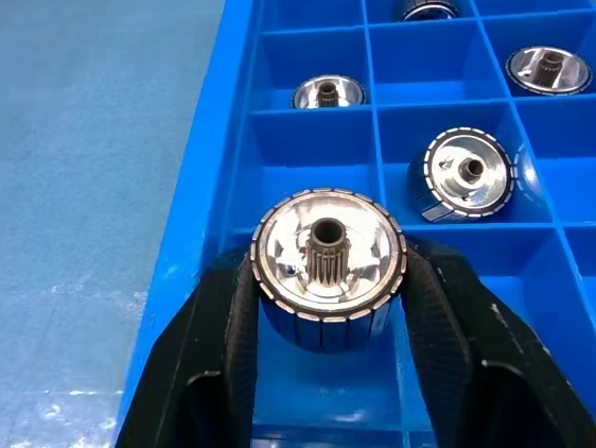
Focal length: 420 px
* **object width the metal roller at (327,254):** 1.4 in.
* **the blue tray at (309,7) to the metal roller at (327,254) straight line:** 7.1 in.
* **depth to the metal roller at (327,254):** 3.6 in.
